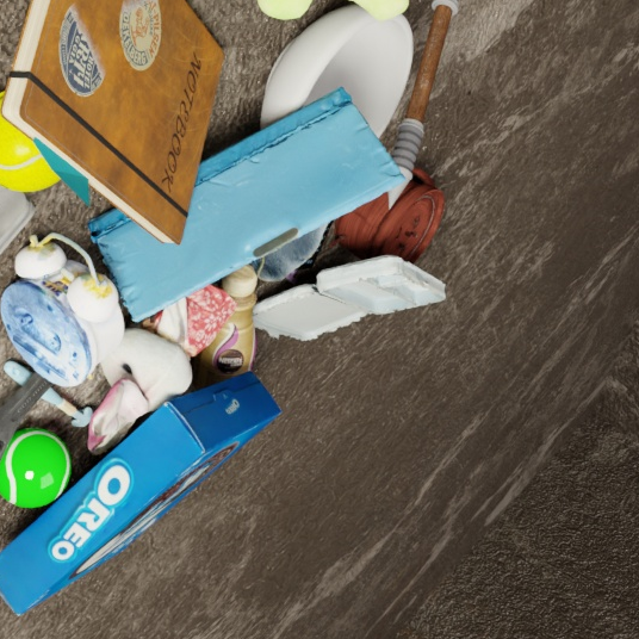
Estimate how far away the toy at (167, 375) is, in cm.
93.2
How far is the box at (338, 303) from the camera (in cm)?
118.5
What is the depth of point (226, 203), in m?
0.802
